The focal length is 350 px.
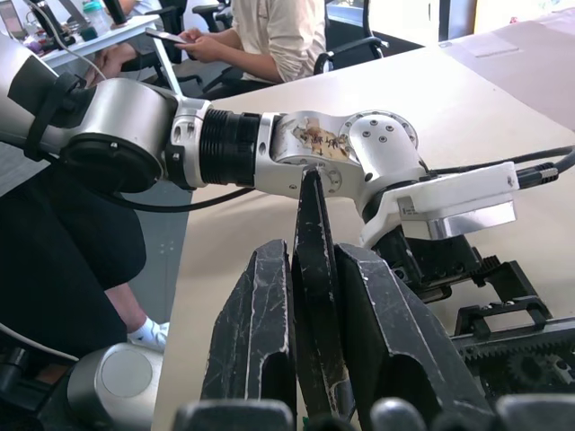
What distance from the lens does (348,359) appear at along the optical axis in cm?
7.8

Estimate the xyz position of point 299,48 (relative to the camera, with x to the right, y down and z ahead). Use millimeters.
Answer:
(29, -543, 1157)

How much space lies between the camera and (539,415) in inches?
1.80

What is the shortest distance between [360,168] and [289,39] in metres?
1.052

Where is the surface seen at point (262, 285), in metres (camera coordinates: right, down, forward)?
(-0.006, 0.015, 0.071)

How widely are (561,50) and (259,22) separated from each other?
0.944 metres

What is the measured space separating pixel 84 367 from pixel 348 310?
0.398m

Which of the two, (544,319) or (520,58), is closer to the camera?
(544,319)

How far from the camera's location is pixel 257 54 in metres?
1.241

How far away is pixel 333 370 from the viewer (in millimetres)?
80

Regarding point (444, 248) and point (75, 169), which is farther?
point (75, 169)

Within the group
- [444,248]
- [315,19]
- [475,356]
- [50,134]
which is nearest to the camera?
[475,356]

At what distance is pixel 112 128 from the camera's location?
22.1cm

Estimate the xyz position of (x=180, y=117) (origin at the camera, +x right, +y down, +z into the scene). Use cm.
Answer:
(-7.9, -6.8, 24.9)

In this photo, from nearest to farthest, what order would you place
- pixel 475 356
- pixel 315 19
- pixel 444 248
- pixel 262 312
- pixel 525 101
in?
pixel 262 312, pixel 475 356, pixel 444 248, pixel 525 101, pixel 315 19

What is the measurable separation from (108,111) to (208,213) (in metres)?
0.152

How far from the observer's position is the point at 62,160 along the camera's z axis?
0.771 ft

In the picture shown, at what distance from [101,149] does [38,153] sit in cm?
6.0

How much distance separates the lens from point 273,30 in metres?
1.141

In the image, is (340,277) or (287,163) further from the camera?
(287,163)

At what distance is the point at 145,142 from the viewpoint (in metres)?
0.234

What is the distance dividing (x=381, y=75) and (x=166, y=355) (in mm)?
495

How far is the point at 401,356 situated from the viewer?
5.8cm
